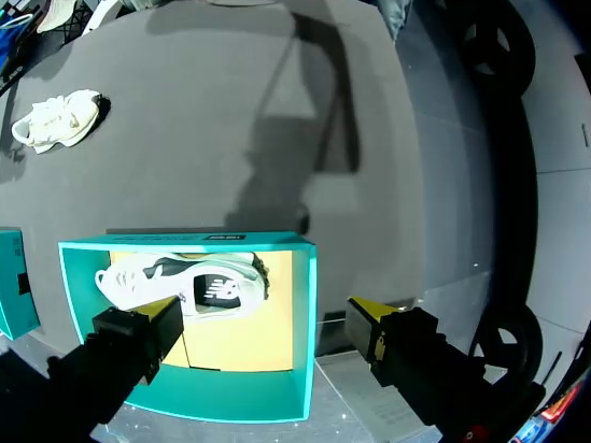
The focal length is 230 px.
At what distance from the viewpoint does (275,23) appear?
36.2 cm

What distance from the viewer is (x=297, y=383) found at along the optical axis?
323mm

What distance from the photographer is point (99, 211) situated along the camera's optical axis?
0.328 metres

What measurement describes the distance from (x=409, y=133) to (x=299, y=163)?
257mm

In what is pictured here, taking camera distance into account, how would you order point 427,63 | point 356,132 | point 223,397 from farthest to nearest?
point 427,63 → point 356,132 → point 223,397

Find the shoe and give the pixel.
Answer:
(56, 119)

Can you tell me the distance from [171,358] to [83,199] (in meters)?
0.384

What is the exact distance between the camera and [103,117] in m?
0.317

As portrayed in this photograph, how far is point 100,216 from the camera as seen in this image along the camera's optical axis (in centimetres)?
32.9

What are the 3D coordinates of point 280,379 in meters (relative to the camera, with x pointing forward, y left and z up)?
(0.365, 0.022, -0.305)

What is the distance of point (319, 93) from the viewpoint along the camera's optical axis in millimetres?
385

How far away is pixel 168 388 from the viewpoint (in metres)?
0.286

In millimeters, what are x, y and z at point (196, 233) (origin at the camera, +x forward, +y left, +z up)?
(352, 163, -21)

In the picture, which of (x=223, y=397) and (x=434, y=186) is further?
(x=434, y=186)

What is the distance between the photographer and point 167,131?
13.59 inches

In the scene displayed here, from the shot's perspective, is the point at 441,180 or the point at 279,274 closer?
the point at 279,274

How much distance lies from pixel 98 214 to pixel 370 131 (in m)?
0.567

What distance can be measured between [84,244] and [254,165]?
0.298 meters
